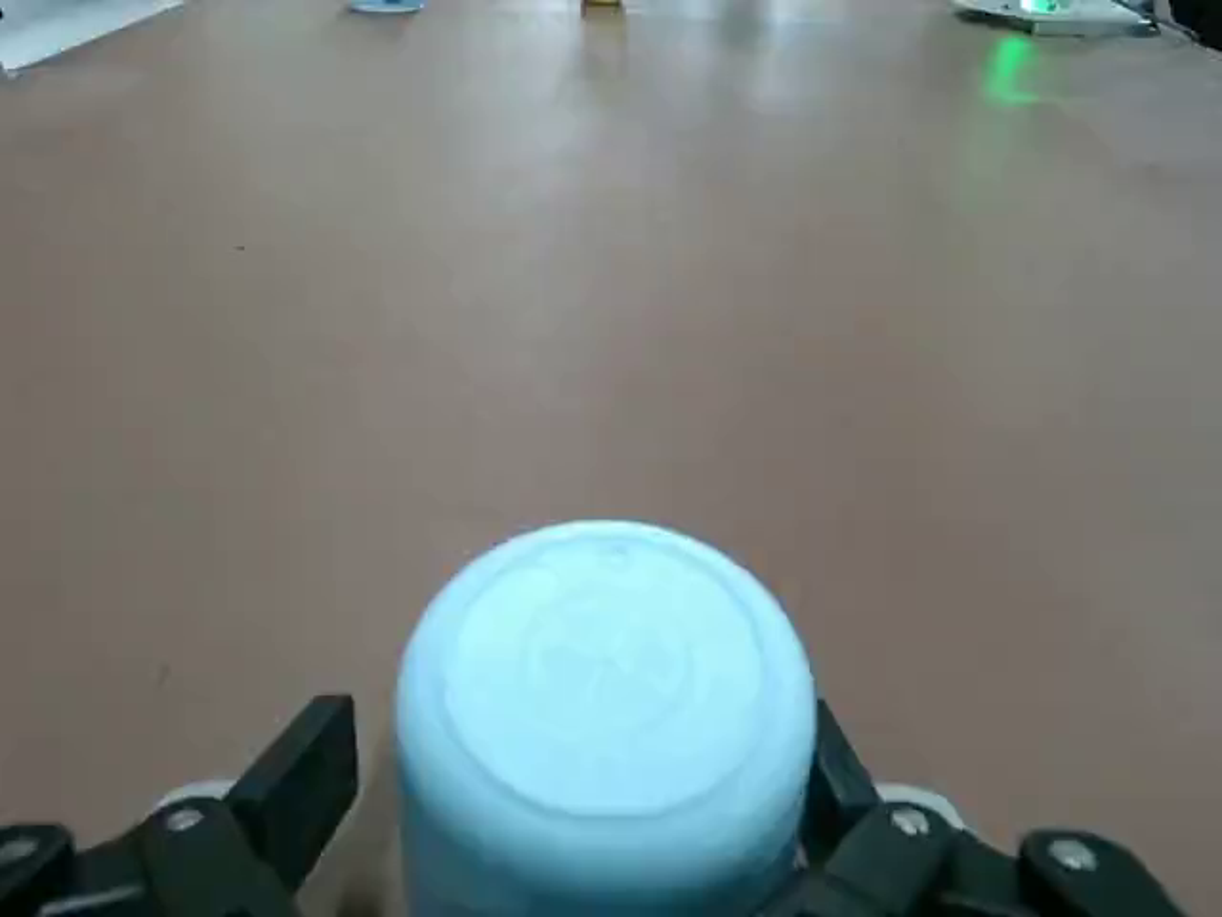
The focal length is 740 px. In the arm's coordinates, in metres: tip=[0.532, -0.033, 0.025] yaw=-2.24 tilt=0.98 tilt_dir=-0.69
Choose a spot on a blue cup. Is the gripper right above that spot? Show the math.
Blue cup: at (610, 688)
Spot straight below the gripper: (575, 709)
Offset right in the picture: about 0.007 m
Offset up in the picture: about -0.028 m (measured parallel to the ground, though from here the point appears above the landing spot)
Picture right, in the arm's axes = (cos(yaw), sin(yaw)) = (cos(-2.24), sin(-2.24)) = (-0.620, -0.784)
Picture up, in the arm's axes = (-sin(yaw), cos(yaw)) = (0.784, -0.620)
Move = offset right * picture right + offset up * picture up = 0.007 * (-0.620, -0.784) + (-0.028) * (0.784, -0.620) = (-0.026, 0.012) m
Goal = tip + move = (0.532, -0.033) + (-0.026, 0.012) = (0.506, -0.021) m
Distance to move = sqrt((-0.026)^2 + 0.012^2) = 0.029 m
Lined up (within 0.02 m)? 0.029 >= 0.02, so no
